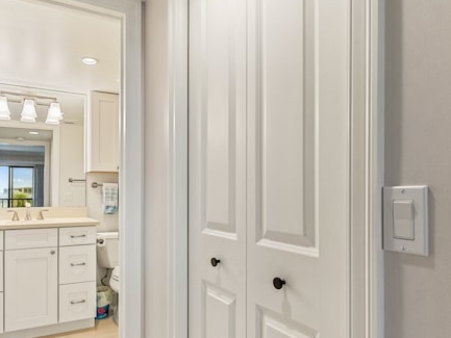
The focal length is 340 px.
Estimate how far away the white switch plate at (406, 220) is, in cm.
56.5
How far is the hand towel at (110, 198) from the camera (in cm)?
341.8
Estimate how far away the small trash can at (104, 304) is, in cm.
305.7
